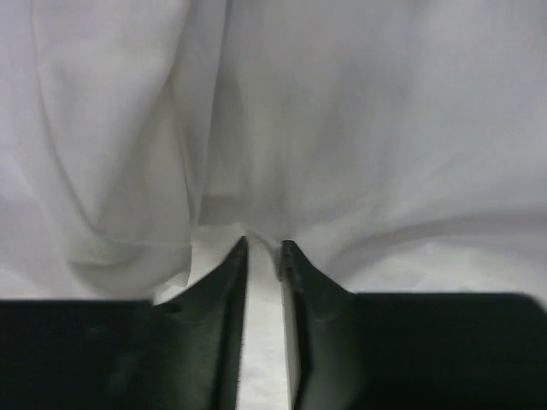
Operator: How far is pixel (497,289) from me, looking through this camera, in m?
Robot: It's roughly 0.168 meters from the lens.
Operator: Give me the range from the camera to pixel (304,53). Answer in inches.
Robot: It's roughly 4.8 inches from the lens.
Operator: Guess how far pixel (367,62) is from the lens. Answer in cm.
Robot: I'd say 12.0 centimeters.
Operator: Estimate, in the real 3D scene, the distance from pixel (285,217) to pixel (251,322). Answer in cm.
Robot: About 8.0 centimeters, straight-line.
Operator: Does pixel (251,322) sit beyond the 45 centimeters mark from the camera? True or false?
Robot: false
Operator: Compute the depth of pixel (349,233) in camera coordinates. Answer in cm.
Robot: I'd say 16.1 centimeters.
